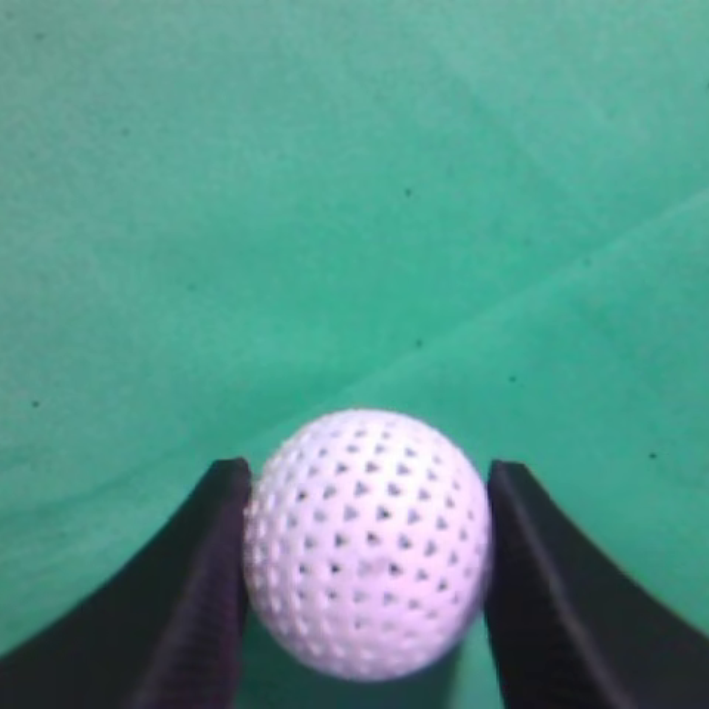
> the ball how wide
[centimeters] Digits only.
3.5
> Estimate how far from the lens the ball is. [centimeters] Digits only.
9.7
